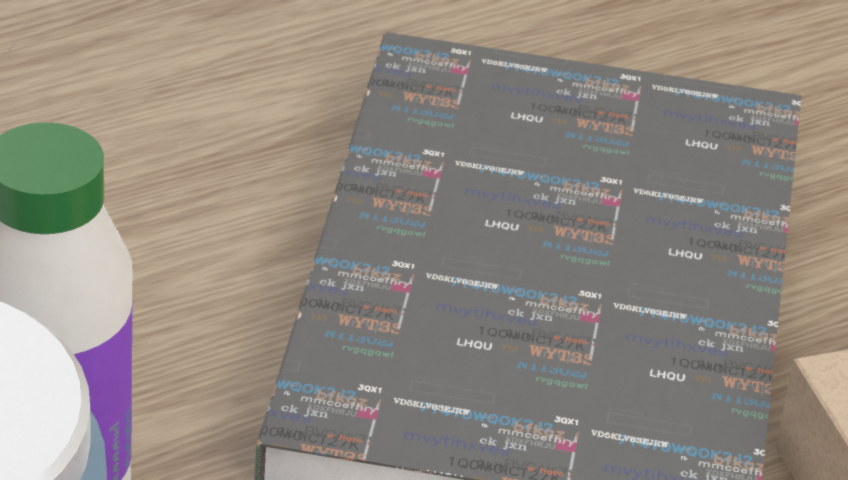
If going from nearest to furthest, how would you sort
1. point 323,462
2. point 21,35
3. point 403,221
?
point 323,462 < point 403,221 < point 21,35

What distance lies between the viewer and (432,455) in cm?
79.7

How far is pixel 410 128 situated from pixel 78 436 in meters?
0.299

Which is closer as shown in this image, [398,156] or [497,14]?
[398,156]

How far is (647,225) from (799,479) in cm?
10.5

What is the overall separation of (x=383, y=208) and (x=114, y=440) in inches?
5.79

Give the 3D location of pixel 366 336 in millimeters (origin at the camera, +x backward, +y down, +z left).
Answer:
(-834, 28, 17)

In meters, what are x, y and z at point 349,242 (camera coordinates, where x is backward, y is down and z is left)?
(-0.868, 0.001, 0.023)

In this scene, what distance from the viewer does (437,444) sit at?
0.801 meters

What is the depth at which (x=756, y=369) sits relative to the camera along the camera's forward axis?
835 mm

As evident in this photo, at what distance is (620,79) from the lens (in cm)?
94.3

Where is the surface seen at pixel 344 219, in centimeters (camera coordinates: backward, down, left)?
(-87.6, -0.6, 2.5)

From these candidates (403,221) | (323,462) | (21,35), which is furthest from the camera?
(21,35)

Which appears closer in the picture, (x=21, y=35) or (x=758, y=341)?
(x=758, y=341)

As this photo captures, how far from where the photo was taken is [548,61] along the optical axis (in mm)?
949

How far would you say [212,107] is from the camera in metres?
0.944

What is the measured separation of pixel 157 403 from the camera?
2.726 feet

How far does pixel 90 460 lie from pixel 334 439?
157 mm

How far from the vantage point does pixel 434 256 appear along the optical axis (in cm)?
86.5

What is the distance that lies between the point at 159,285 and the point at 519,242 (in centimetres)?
11.1

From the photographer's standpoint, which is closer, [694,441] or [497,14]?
[694,441]

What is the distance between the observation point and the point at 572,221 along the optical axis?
2.897 feet

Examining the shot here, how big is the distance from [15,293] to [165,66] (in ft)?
0.798
